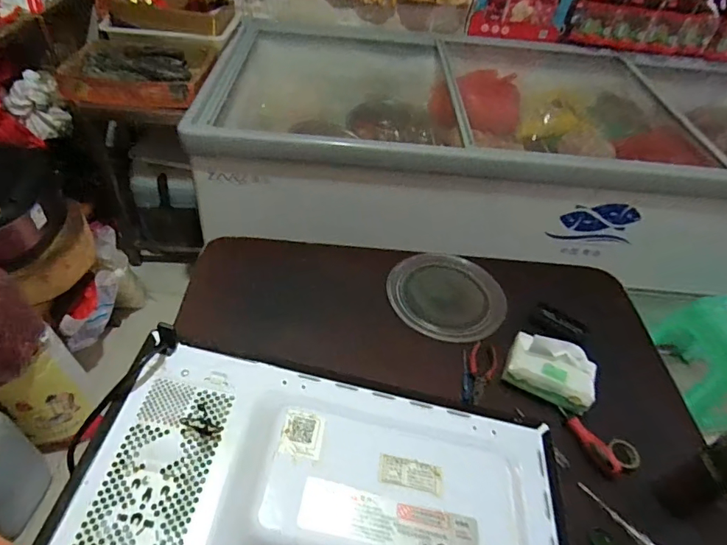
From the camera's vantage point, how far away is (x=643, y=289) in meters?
1.871

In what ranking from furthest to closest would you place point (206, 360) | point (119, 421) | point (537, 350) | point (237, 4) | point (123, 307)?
point (237, 4), point (123, 307), point (537, 350), point (206, 360), point (119, 421)

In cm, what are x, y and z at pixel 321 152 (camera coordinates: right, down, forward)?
(-13.7, -38.4, 148.1)

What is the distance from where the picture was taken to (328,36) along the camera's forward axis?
2.122m

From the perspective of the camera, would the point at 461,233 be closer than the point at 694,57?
Yes

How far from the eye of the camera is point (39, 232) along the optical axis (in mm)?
1273

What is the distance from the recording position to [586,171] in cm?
139.3

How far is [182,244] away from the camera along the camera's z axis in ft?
6.502

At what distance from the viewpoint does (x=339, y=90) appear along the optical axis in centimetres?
221.8

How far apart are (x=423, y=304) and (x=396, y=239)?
0.668 m

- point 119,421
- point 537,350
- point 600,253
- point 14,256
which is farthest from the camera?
point 600,253

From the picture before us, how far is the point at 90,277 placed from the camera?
1460mm

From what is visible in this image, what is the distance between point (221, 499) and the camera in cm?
38.5

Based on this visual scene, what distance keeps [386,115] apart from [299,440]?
199.7 centimetres

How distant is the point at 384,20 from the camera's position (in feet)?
6.685

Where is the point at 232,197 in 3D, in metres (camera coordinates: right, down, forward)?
(-0.428, -0.246, 1.482)

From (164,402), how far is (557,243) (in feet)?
4.699

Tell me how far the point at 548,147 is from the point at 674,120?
0.483 meters

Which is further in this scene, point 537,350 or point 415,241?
point 415,241

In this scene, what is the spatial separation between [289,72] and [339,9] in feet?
1.137

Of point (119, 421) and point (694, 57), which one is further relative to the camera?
point (694, 57)

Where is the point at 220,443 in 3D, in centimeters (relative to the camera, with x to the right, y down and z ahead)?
(-13.1, 15.6, 41.5)

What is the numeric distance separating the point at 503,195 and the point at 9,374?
4.825ft
